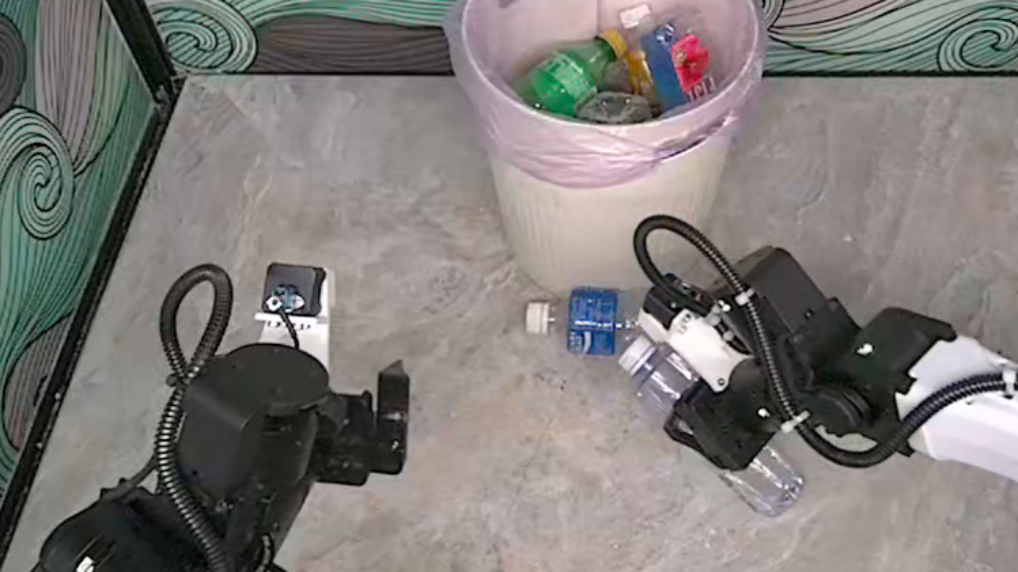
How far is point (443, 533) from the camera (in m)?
0.87
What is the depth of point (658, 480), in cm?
90.7
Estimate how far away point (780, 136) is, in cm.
117.5
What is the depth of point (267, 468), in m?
0.52
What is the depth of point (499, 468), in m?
0.91
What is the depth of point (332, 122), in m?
1.19
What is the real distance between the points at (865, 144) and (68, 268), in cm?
90.8
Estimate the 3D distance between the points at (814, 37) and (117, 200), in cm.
86.8
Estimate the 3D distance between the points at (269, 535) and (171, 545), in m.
0.06
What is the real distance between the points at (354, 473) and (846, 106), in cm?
78.1
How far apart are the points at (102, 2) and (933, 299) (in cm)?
98.5
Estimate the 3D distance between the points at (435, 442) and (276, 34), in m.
0.57
